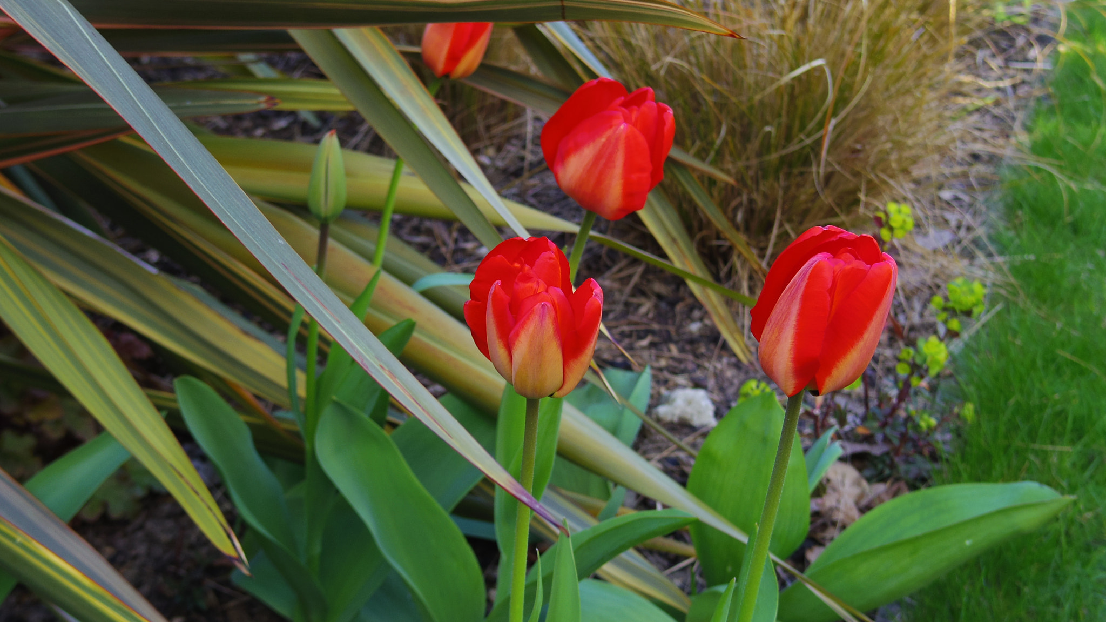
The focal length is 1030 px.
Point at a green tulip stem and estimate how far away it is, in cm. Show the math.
Position in the image: (768, 515)
Opposite edges: (741, 621), (801, 390)
Size in the image = sqrt((801 - 741)**2 + (621 - 390)**2) = 239 px
Actual size ~ 9.2 cm
Depth = focal length * actual size / size in the image = 1030 * 9.2 / 239 = 39.6 cm
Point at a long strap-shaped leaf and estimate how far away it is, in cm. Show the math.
Position in the image: (394, 127)
Opposite edges: (305, 30), (496, 242)
Size in the image = sqrt((496 - 305)**2 + (242 - 30)**2) = 285 px
Actual size ~ 15.0 cm
Depth = focal length * actual size / size in the image = 1030 * 15.0 / 285 = 54.2 cm
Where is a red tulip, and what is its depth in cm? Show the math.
Position in the image: (823, 309)
Opposite edges: (788, 393), (856, 236)
Size in the image = sqrt((856 - 788)**2 + (393 - 236)**2) = 171 px
Actual size ~ 6.2 cm
Depth = focal length * actual size / size in the image = 1030 * 6.2 / 171 = 37.3 cm
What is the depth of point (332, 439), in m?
0.538
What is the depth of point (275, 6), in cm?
51.2
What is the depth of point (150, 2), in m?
0.521
